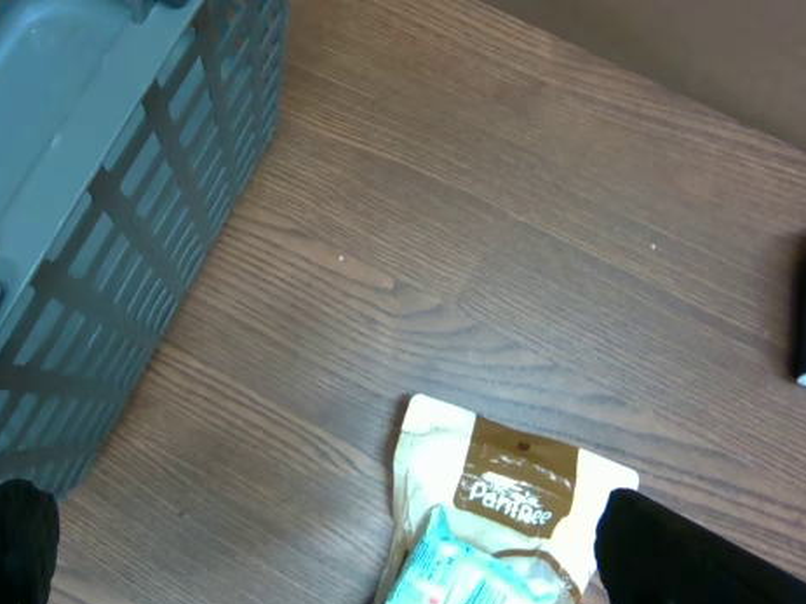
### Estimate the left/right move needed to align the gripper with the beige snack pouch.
124 mm right.

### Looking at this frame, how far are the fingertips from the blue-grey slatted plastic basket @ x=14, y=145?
437 mm.

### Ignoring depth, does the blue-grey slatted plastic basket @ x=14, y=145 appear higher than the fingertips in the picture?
Yes.

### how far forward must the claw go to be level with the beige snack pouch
201 mm.

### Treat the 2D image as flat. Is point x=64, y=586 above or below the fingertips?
Below.

